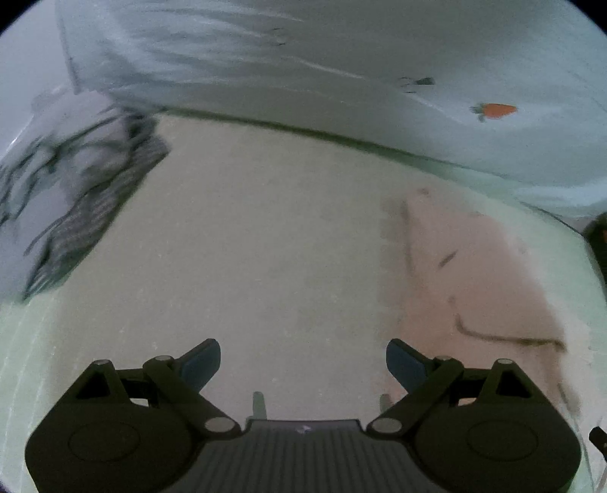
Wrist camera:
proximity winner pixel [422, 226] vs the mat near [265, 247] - the mat near [265, 247]
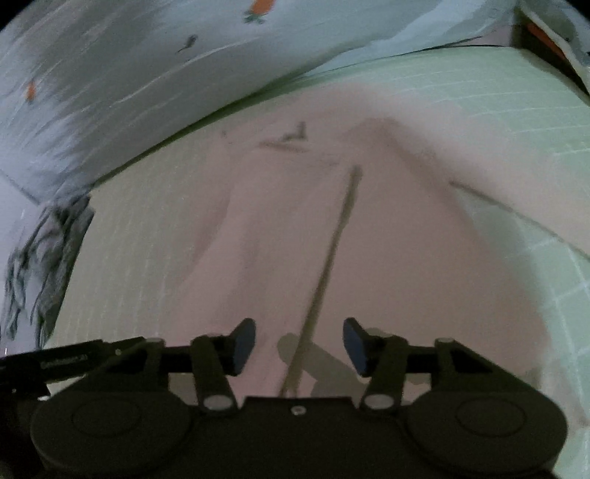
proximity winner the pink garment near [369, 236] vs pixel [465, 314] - pixel [465, 314]
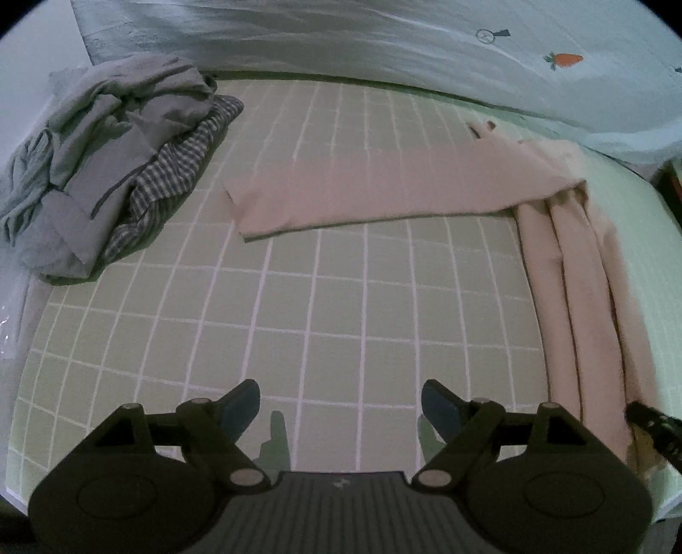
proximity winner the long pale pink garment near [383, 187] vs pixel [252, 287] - pixel [252, 287]
